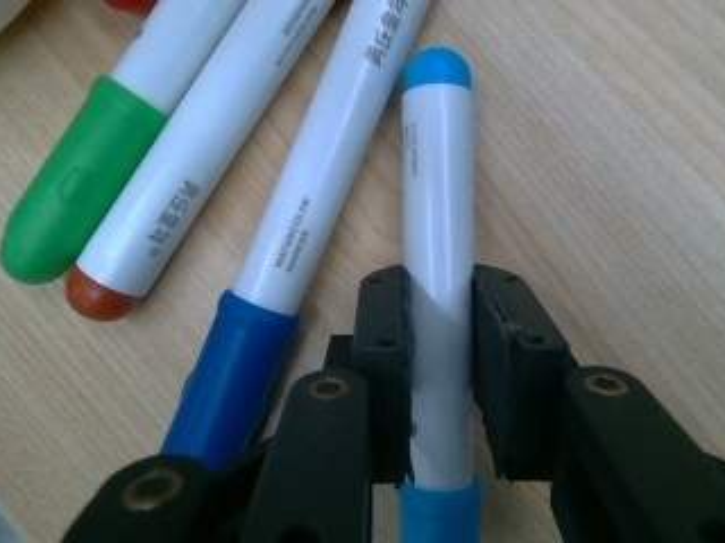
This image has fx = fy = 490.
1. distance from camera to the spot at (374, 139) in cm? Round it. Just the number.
11
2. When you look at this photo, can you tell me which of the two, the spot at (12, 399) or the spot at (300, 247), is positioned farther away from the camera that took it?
spot at (12, 399)
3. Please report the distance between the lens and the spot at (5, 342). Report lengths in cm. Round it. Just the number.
12
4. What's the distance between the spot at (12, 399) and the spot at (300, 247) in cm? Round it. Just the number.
8
